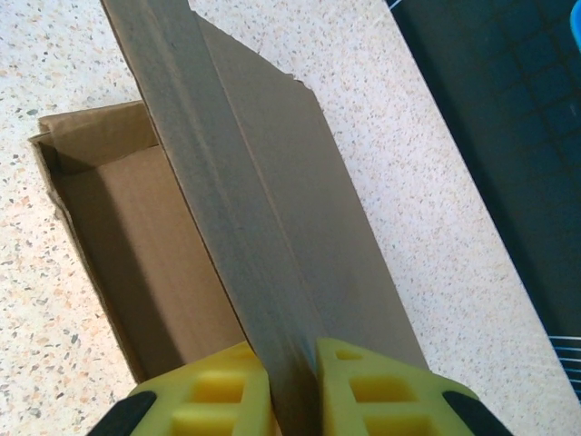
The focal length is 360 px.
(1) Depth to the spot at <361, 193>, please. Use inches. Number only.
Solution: 13.5
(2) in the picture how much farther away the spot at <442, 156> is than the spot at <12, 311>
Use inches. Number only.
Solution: 9.5
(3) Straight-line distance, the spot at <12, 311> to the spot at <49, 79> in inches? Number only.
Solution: 5.5
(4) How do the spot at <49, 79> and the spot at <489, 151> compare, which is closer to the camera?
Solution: spot at <49, 79>
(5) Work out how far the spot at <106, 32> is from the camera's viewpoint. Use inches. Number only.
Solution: 9.6
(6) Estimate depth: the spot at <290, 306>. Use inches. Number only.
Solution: 3.6
